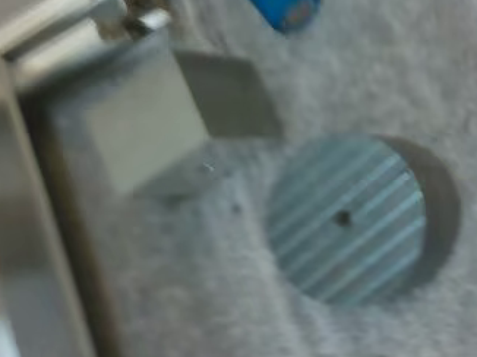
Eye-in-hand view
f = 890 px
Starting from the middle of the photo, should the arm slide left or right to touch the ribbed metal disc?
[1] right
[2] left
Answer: 1
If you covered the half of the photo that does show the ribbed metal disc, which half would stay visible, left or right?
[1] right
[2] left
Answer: 2
